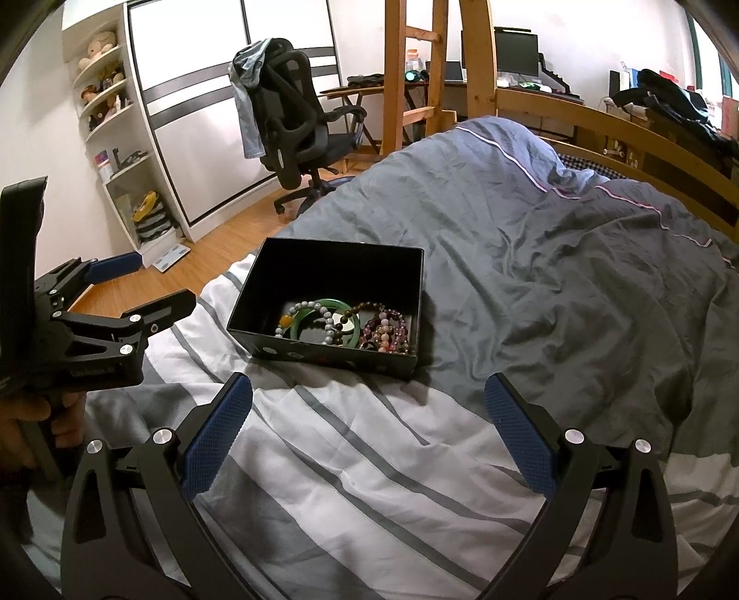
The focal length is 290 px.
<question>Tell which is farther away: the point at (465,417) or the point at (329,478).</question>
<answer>point at (465,417)</answer>
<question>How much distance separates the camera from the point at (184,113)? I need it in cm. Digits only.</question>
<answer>127.8</answer>
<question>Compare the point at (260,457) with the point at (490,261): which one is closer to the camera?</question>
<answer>point at (260,457)</answer>
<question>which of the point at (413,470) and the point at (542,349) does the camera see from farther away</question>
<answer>point at (542,349)</answer>
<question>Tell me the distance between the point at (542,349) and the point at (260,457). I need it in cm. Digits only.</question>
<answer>28.0</answer>
